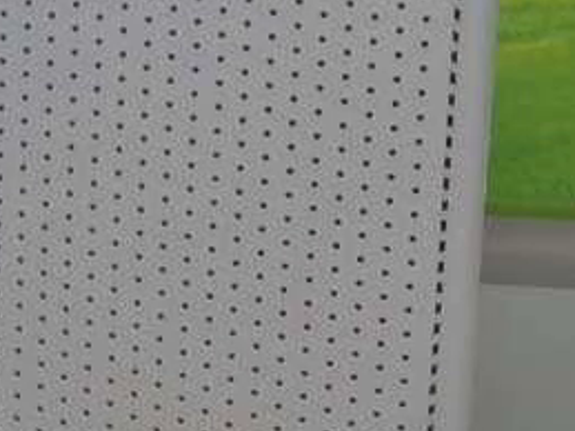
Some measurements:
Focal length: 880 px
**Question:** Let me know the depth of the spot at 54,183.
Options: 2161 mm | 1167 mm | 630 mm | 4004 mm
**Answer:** 630 mm

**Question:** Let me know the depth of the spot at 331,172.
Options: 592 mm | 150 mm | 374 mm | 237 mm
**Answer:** 592 mm

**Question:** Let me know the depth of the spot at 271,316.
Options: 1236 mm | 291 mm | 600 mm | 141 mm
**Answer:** 600 mm

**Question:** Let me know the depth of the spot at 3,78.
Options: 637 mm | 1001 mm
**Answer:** 637 mm

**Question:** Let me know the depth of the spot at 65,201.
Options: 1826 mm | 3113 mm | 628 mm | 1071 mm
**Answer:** 628 mm

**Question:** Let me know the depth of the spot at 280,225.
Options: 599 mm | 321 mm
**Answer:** 599 mm

